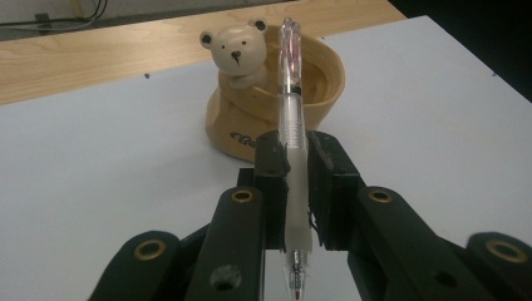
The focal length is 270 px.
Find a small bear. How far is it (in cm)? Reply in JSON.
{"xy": [237, 44], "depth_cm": 13.3}
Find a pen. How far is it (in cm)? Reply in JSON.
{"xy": [292, 137], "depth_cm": 10.3}
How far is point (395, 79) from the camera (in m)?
0.309
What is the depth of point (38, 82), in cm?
24.1
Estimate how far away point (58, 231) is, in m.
0.167
